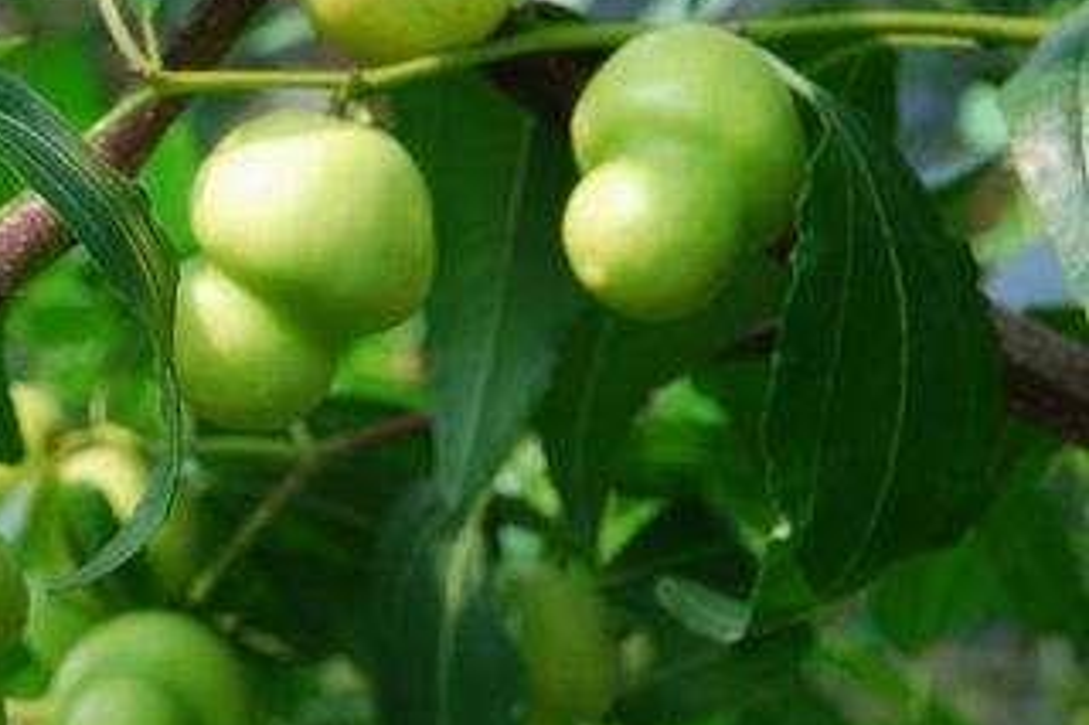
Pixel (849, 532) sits 49.0 centimetres from the camera.
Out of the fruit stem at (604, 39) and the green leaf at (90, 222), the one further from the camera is the fruit stem.
